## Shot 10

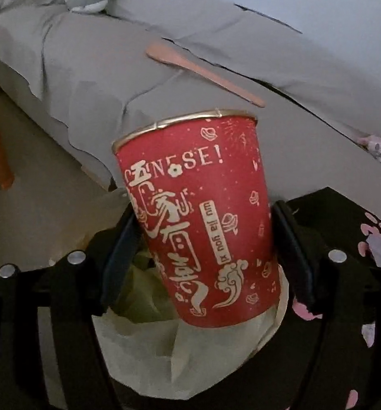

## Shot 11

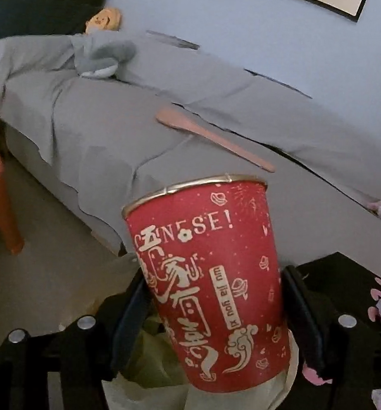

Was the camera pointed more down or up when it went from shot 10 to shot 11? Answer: up
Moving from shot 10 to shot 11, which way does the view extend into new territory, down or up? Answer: up
